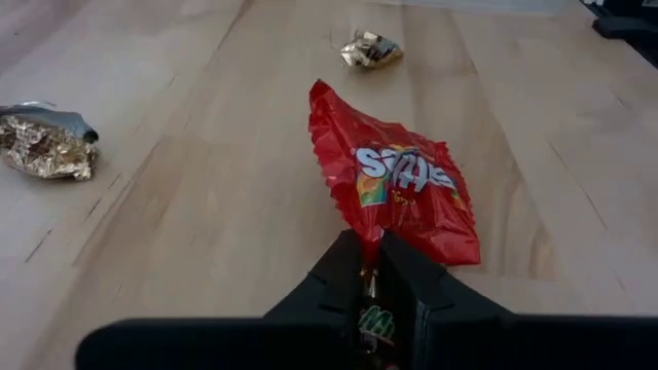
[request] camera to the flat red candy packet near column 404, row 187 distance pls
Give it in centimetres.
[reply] About 10.4 cm.
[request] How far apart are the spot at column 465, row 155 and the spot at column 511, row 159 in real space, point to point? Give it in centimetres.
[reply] About 2.5 cm.
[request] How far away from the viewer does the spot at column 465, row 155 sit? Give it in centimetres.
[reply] About 17.6 cm.
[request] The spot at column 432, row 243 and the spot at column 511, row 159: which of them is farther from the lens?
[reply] The spot at column 511, row 159.
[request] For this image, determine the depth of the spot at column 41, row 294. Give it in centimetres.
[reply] About 11.3 cm.
